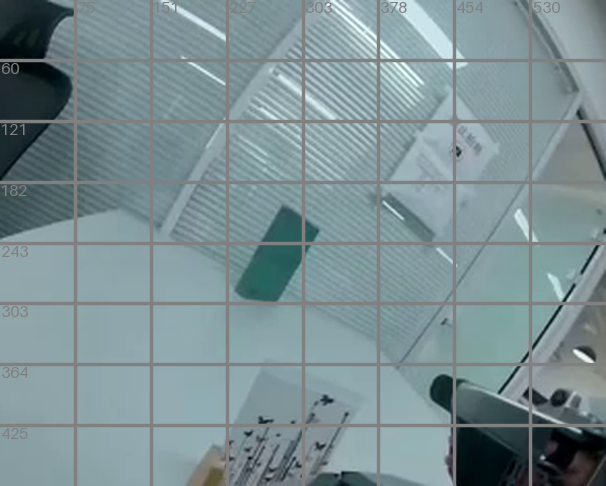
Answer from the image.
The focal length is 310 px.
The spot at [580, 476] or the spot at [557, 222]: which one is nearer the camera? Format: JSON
{"estimate": "spot at [580, 476]"}
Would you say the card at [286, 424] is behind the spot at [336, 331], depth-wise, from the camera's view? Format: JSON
{"estimate": false}
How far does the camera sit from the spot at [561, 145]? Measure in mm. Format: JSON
{"estimate_mm": 1367}
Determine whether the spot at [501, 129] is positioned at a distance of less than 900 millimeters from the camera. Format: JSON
{"estimate": false}
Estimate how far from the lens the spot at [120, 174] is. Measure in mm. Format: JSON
{"estimate_mm": 931}
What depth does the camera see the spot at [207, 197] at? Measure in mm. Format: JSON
{"estimate_mm": 997}
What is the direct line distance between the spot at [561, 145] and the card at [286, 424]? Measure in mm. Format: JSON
{"estimate_mm": 1931}
